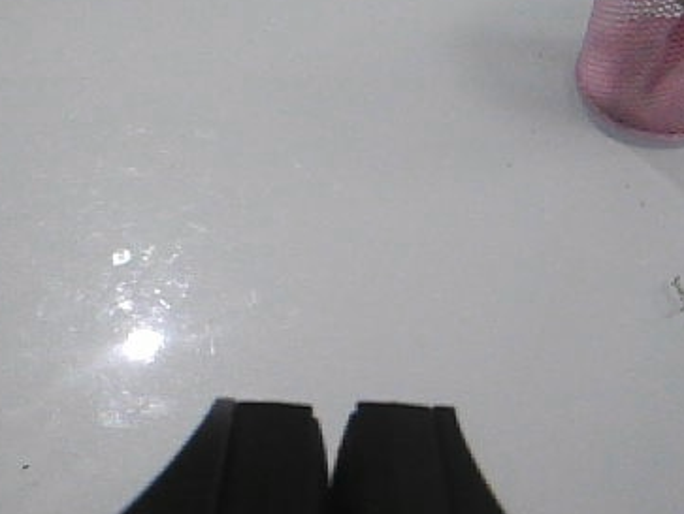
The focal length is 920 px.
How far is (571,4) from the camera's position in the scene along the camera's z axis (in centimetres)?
49.3

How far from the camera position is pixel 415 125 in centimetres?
45.3

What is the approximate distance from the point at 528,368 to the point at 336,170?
13.3 centimetres

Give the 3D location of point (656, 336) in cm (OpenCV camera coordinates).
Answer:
(12.9, 3.2, 38.1)

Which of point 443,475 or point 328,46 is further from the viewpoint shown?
point 328,46

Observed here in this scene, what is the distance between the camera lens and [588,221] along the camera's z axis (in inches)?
16.33

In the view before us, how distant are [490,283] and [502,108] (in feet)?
0.337

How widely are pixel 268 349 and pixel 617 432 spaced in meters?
0.143

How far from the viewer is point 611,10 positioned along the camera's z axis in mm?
407

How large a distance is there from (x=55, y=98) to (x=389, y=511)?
42.7 cm

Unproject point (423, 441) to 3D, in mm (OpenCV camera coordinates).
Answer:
(9, 21, 107)

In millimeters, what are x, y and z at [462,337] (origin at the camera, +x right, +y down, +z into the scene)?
(50, 34, 386)

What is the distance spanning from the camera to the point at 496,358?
379 mm

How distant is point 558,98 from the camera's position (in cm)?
45.7

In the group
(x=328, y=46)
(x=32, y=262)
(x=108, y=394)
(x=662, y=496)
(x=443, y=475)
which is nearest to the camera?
(x=443, y=475)

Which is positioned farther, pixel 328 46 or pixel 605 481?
pixel 328 46

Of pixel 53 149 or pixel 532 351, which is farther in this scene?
pixel 53 149

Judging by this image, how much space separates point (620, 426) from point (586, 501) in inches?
1.35

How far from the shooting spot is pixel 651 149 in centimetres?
43.6

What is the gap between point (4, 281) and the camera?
41.4cm

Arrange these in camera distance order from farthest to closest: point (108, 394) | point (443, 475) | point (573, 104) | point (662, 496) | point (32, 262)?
point (573, 104)
point (32, 262)
point (108, 394)
point (662, 496)
point (443, 475)

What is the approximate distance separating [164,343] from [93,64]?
0.179 metres

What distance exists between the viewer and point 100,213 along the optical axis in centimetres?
43.3
